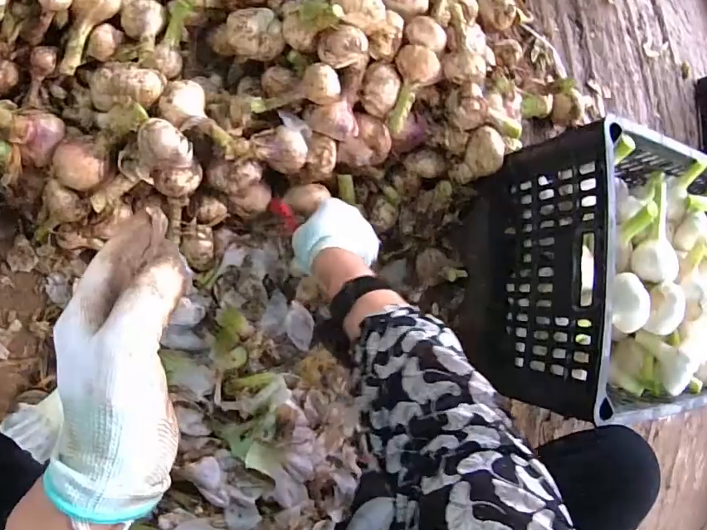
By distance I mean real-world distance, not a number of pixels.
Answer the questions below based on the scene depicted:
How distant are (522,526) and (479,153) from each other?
1.440 feet

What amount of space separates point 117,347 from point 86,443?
1.79 inches

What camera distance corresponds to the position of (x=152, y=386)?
19.6cm

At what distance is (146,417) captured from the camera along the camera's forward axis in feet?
0.638

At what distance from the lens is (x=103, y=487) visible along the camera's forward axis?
0.182 meters

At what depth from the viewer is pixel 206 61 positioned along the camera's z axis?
55.8 centimetres

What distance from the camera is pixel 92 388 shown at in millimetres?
186

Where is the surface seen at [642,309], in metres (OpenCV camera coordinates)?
(0.314, 0.047, 0.481)

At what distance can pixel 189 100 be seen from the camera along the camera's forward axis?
0.485 metres

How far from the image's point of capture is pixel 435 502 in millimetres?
273

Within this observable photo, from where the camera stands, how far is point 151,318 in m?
0.204

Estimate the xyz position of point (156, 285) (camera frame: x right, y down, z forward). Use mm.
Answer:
(-86, 9, 213)

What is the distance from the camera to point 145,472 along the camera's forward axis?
0.651 feet

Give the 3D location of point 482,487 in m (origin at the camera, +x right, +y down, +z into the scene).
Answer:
(0.079, 0.121, 0.262)
